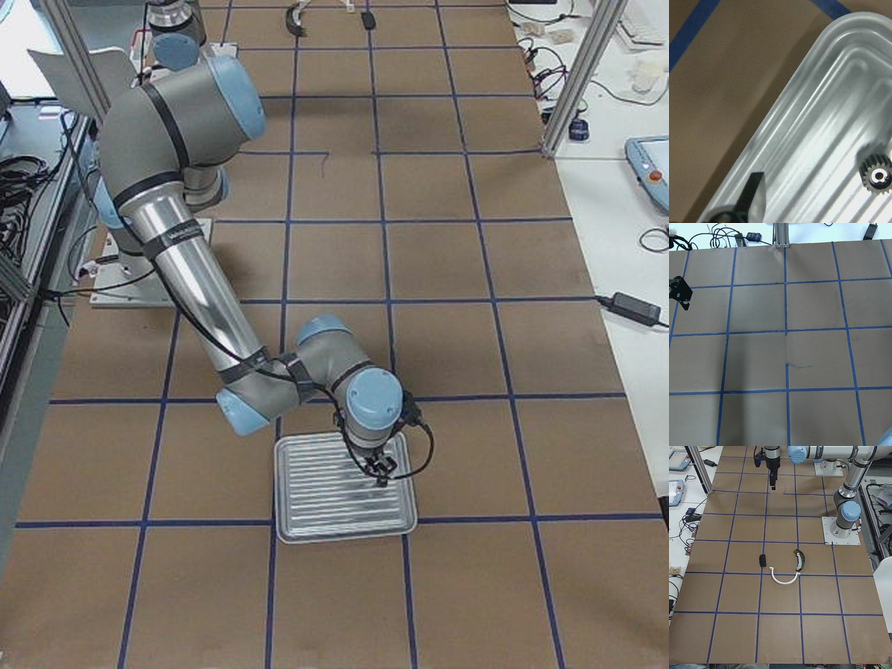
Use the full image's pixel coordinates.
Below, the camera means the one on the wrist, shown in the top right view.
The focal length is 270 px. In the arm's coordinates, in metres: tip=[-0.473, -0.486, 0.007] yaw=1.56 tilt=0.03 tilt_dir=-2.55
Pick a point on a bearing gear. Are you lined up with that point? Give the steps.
Bearing gear: at (879, 175)
Where the gripper would land: (832, 174)
Gap right in the image ≈ 0.027 m
Gap up in the image ≈ 0.002 m
Image right, in the arm's axes = (cos(yaw), sin(yaw)) = (cos(1.56), sin(1.56)) = (0.011, 1.000)
Image up, in the arm's axes = (-sin(yaw), cos(yaw)) = (-1.000, 0.011)
Move = gap right * image right + gap up * image up = 0.027 * (0.011, 1.000) + 0.002 * (-1.000, 0.011) = (-0.002, 0.027) m
Target = tip + move = (-0.473, -0.486) + (-0.002, 0.027) = (-0.475, -0.459) m
Distance to move = sqrt((-0.002)^2 + 0.027^2) = 0.027 m
Lined up (within 0.02 m)? 0.027 >= 0.02, so no
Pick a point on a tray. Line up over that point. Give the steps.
Tray: at (818, 80)
Where the gripper would land: (832, 174)
Gap right in the image ≈ -0.009 m
Gap up in the image ≈ 0.059 m
Image right, in the arm's axes = (cos(yaw), sin(yaw)) = (cos(1.56), sin(1.56)) = (0.011, 1.000)
Image up, in the arm's axes = (-sin(yaw), cos(yaw)) = (-1.000, 0.011)
Move = gap right * image right + gap up * image up = -0.009 * (0.011, 1.000) + 0.059 * (-1.000, 0.011) = (-0.059, -0.008) m
Target = tip + move = (-0.473, -0.486) + (-0.059, -0.008) = (-0.532, -0.494) m
Distance to move = sqrt((-0.059)^2 + (-0.008)^2) = 0.060 m
Lined up already (within 0.02 m)? 0.060 >= 0.02, so no
